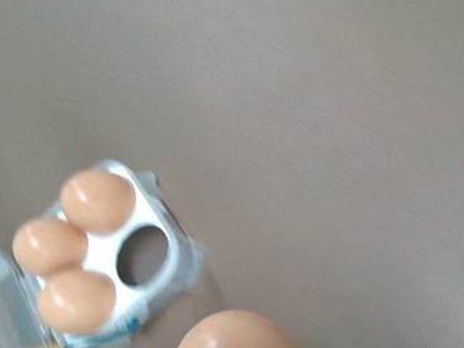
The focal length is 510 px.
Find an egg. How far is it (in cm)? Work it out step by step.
Position in the image: (98, 199)
Edges: (62, 187), (130, 214)
Span in the image = sqrt((130 - 62)^2 + (214 - 187)^2) = 73 px
Physical span: about 4.4 cm
Distance from the camera = focal length * physical span / span in the image = 510 * 4.4 / 73 = 30.7 cm
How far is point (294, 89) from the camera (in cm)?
35.1
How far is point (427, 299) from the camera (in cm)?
27.9
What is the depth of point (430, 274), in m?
0.282
